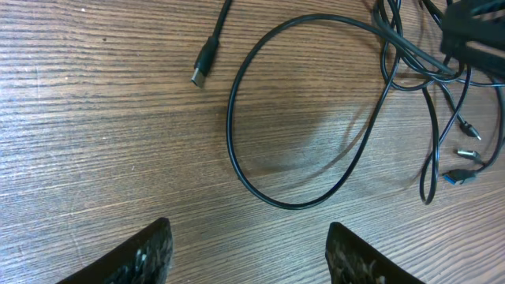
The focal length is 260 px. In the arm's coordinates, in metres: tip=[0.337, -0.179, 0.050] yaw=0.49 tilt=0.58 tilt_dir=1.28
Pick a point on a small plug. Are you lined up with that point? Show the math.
Small plug: at (458, 177)
Spot straight below the gripper: (206, 193)
Gap right in the picture ~ 0.270 m
Gap up in the picture ~ -0.010 m, ignoring height (the point only appears above the landing spot because of the viewpoint)
Picture right, in the arm's axes = (cos(yaw), sin(yaw)) = (cos(0.49), sin(0.49)) = (0.882, 0.471)
Picture up, in the arm's axes = (-sin(yaw), cos(yaw)) = (-0.471, 0.882)
Move = gap right * picture right + gap up * picture up = 0.270 * (0.882, 0.471) + (-0.010) * (-0.471, 0.882) = (0.243, 0.118) m
Goal = tip + move = (0.337, -0.179) + (0.243, 0.118) = (0.580, -0.061) m
Length of the move = sqrt(0.243**2 + 0.118**2) = 0.270 m
Lined up (within 0.02 m)? 0.270 >= 0.02, so no
